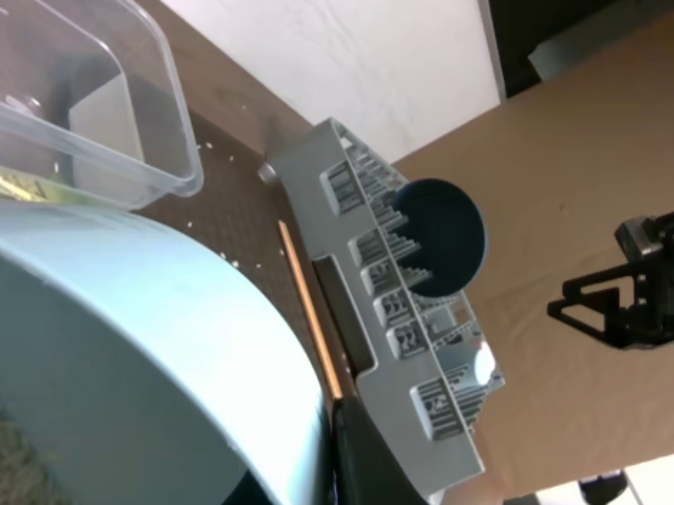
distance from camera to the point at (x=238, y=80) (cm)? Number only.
65.2
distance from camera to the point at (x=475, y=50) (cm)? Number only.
88.4
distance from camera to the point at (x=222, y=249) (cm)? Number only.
42.0
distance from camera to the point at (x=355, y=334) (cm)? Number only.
56.1
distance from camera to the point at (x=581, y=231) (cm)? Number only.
101.8
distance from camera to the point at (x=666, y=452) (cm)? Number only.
91.3
